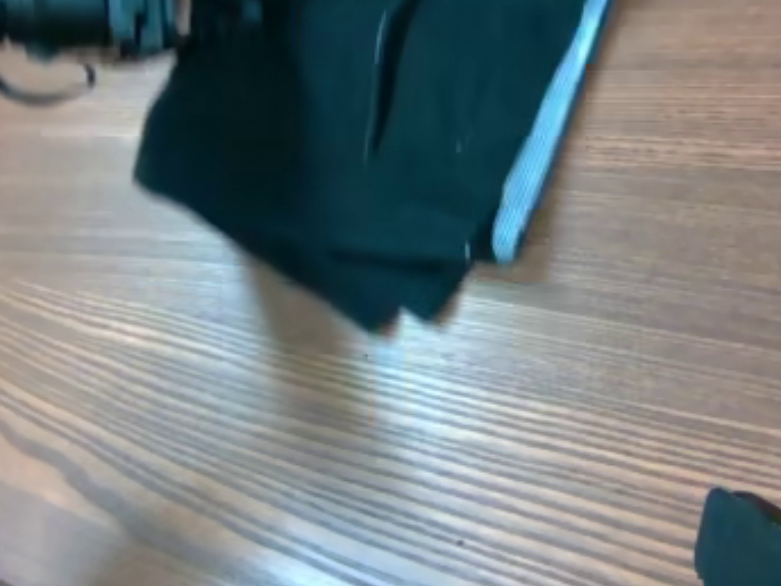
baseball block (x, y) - Not visible
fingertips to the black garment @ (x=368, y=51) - 389 millimetres
